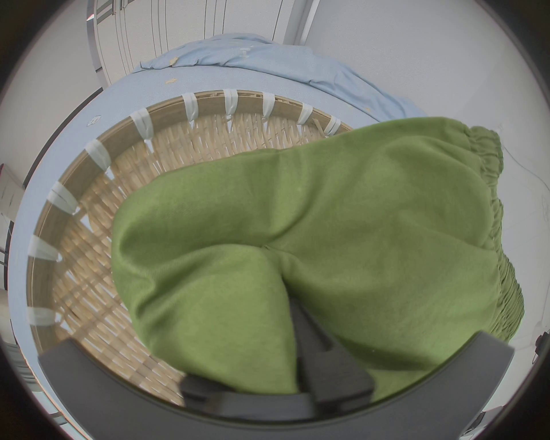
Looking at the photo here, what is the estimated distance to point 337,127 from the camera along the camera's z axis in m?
0.10

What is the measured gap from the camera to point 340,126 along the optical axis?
0.327 ft

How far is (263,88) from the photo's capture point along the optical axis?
24.3cm

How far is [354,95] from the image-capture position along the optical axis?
30.0cm

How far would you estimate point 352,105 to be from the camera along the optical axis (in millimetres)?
308
